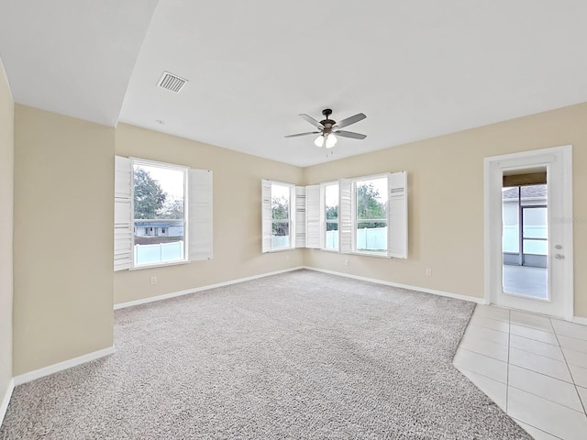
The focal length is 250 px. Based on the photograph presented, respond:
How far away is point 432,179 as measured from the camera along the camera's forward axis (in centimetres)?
439

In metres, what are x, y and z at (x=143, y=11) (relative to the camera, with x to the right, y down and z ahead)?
(-0.76, -1.06, 1.25)

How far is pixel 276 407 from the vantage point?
1.72 meters

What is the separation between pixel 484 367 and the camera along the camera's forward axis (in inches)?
87.3

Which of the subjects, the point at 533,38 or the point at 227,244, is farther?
the point at 227,244

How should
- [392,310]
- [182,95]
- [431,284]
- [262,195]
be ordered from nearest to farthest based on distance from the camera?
[182,95]
[392,310]
[431,284]
[262,195]

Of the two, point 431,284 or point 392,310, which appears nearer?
point 392,310

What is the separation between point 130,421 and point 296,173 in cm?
571

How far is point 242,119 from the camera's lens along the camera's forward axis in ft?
11.7

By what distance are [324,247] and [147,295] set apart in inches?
153

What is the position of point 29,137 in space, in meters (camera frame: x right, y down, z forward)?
(-2.20, -0.69, 2.04)

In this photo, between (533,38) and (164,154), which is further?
(164,154)

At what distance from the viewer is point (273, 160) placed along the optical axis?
19.4 feet

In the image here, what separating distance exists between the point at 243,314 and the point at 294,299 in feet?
3.30

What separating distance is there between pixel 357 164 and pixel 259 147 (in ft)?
7.35

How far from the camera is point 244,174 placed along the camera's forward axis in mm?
5289

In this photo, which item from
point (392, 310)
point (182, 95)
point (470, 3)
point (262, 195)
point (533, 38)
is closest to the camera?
point (470, 3)

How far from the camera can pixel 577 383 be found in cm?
197

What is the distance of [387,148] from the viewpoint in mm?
5020

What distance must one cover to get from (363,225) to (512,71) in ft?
11.8

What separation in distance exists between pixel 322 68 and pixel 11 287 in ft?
10.5

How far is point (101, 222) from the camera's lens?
2379 mm

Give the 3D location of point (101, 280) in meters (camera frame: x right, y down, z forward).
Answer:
(-1.86, 0.58, 2.38)
